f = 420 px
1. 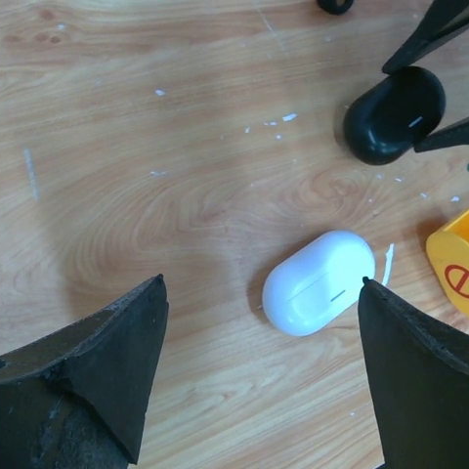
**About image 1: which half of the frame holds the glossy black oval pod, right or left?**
Right

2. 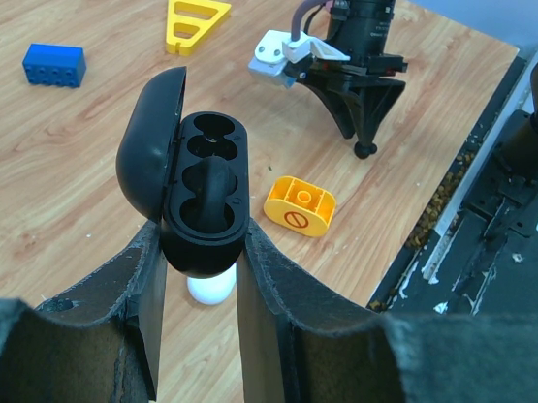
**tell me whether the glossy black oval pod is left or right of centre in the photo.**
Left

